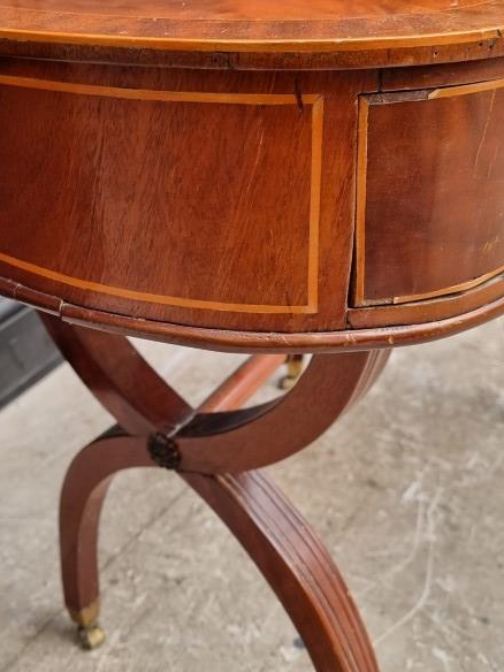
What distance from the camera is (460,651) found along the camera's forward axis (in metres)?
1.34

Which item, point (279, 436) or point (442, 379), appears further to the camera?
point (442, 379)

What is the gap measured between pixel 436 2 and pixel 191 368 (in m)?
1.47

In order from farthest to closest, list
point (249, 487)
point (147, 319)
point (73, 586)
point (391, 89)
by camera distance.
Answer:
point (73, 586) > point (249, 487) > point (147, 319) > point (391, 89)

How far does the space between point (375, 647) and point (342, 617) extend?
366mm

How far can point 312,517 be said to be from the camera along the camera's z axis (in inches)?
63.2

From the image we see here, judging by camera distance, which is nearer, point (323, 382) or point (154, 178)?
point (154, 178)

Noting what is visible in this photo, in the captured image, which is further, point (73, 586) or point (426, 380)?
point (426, 380)

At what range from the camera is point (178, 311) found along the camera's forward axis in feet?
2.24

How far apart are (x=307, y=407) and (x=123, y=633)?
2.27ft

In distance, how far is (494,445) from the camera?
1797mm

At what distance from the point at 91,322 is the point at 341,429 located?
1.19 meters

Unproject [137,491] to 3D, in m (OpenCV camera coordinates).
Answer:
(-0.23, 0.31, 1.67)

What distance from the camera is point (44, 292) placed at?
734 mm

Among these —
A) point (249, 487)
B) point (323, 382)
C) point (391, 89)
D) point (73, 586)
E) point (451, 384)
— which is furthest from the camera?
point (451, 384)

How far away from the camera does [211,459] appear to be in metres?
1.00

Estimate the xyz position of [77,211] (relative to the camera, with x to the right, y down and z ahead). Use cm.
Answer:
(-14, -10, 67)

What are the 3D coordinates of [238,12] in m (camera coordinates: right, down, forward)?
(-0.01, -0.25, 0.65)

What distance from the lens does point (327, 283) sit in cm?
65

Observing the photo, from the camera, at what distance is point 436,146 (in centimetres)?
62

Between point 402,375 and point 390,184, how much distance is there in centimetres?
143

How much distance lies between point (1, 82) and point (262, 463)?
0.51 meters

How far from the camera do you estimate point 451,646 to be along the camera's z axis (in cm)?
135
